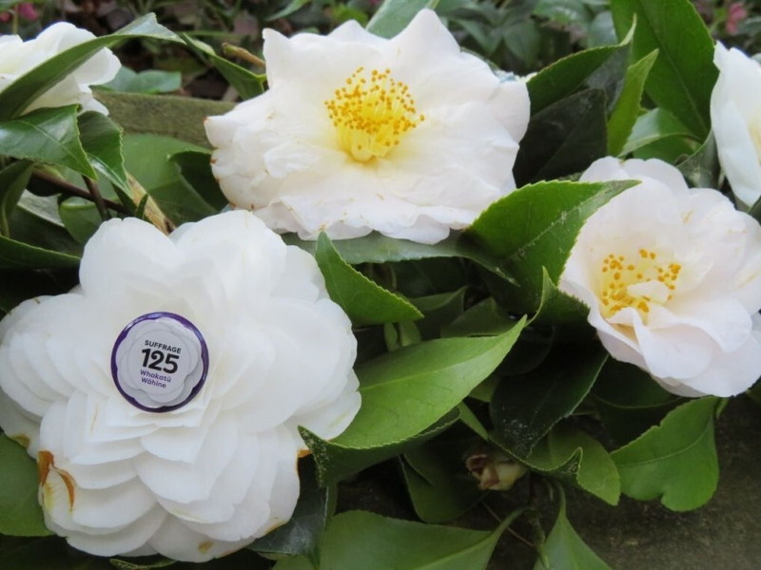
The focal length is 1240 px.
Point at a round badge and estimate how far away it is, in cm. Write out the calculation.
Position in the image: (160, 362)
Endpoints: (139, 408), (181, 316)
Apparent span = √((181 − 139)² + (408 − 316)²) = 101 px
True span ≈ 2.6 cm
Distance = focal length × true span ÷ apparent span = 1240 × 2.6 ÷ 101 = 31.9 cm
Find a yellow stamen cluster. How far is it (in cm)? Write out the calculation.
Position in the image: (372, 113)
Endpoints: (347, 152), (394, 79)
Apparent span = √((394 − 347)² + (152 − 79)²) = 87 px
True span ≈ 2.7 cm
Distance = focal length × true span ÷ apparent span = 1240 × 2.7 ÷ 87 = 38.5 cm
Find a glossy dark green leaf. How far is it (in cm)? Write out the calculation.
Position in the image: (420, 385)
Endpoints: (333, 440), (525, 320)
Apparent span = √((525 − 333)² + (440 − 320)²) = 226 px
True span ≈ 6.2 cm
Distance = focal length × true span ÷ apparent span = 1240 × 6.2 ÷ 226 = 34.0 cm
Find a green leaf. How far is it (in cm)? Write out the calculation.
Position in the image: (402, 251)
Endpoints: (282, 239), (511, 277)
Apparent span = √((511 − 282)² + (277 − 239)²) = 232 px
True span ≈ 6.7 cm
Distance = focal length × true span ÷ apparent span = 1240 × 6.7 ÷ 232 = 35.8 cm
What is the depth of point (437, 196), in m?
0.369
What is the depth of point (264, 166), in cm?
36.8
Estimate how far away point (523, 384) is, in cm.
39.3
